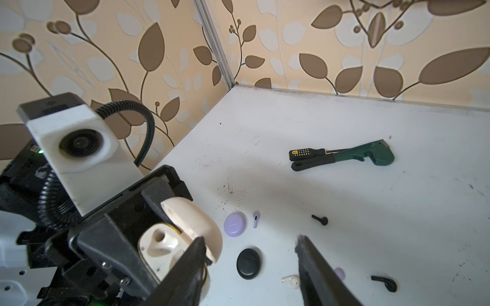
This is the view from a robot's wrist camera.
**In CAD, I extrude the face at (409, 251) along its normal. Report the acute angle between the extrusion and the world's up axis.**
Roughly 0 deg.

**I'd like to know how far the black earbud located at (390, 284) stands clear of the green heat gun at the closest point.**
Roughly 0.203m.

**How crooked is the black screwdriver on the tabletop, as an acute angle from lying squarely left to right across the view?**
Roughly 2 deg.

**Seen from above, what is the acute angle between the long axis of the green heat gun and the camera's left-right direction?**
Roughly 6 deg.

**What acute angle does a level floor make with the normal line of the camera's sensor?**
Roughly 45 deg.

